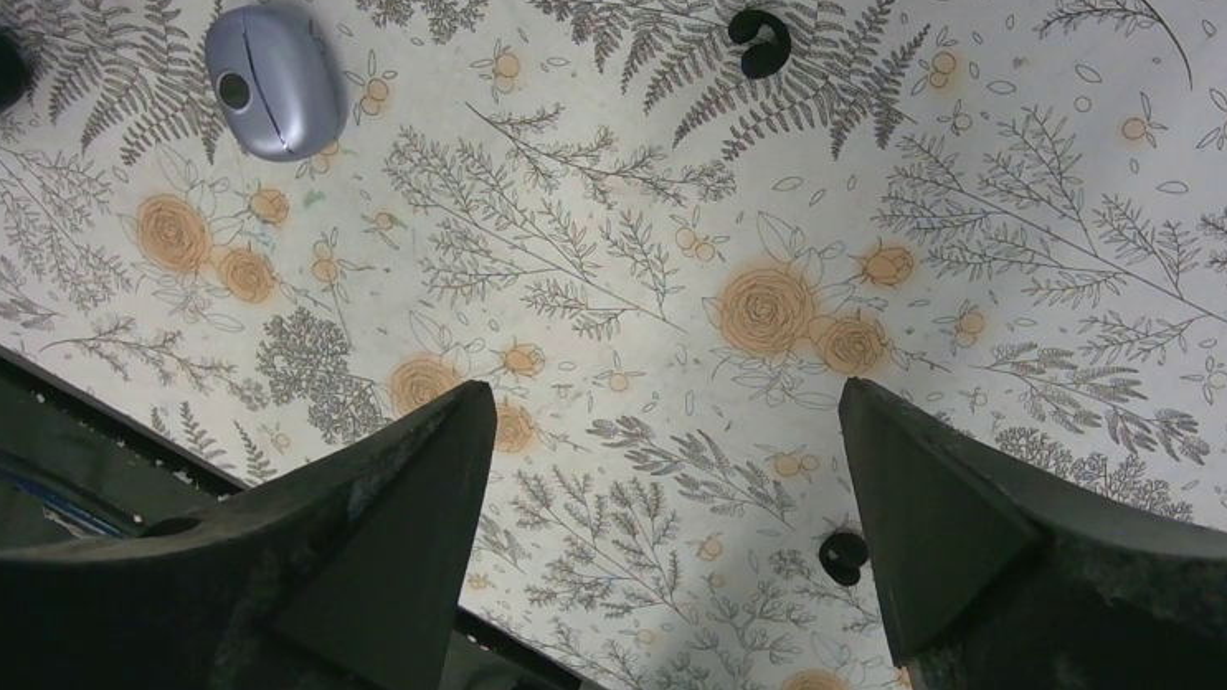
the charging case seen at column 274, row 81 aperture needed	4.9 cm
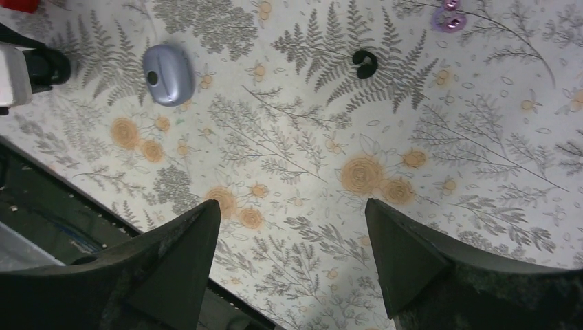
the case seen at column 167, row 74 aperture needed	4.8 cm
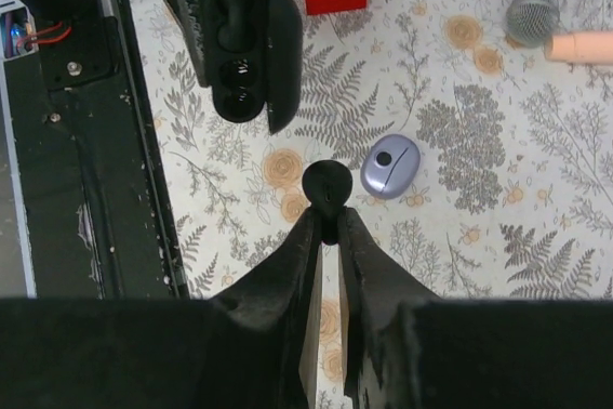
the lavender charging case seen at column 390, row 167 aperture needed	4.7 cm
